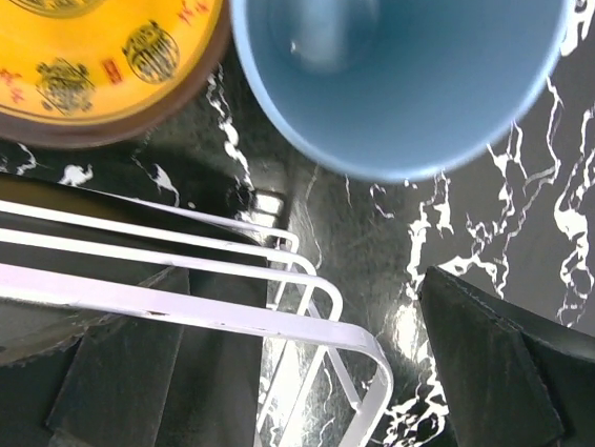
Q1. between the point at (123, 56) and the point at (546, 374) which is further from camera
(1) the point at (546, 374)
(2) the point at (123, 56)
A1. 2

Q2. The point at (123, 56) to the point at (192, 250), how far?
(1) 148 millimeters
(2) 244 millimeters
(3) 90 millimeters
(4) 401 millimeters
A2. 3

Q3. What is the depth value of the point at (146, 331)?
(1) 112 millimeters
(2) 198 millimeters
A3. 1

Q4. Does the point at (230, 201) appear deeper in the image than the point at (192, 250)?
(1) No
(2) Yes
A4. 2

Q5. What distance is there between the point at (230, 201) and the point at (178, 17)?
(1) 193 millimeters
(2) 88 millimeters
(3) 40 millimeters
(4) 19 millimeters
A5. 2

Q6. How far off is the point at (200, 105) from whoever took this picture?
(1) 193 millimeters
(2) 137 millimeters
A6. 1

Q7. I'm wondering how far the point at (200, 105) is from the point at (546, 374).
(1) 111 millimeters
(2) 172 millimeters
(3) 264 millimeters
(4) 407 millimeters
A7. 2

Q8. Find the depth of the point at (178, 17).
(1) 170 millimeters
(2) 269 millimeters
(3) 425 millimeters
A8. 1

